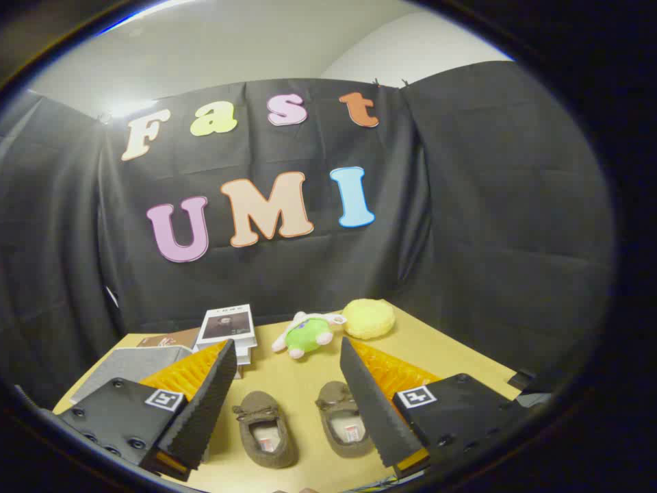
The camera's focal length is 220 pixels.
- the spot at (x=319, y=333) observed depth: 22.7 inches
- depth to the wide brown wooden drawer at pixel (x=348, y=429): Not visible
- d(the spot at (x=207, y=308), the light wooden table at pixel (x=452, y=356)): 40.4 inches
- green plush toy visible: Y
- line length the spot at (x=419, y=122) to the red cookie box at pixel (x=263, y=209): No red cookie box in this image
- the spot at (x=222, y=299) distance from viewpoint: 37.2 inches
- lens-to-yellow round cushion at pixel (x=369, y=318) distance: 25.3 inches
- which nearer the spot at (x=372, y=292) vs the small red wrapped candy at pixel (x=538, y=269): Not in view
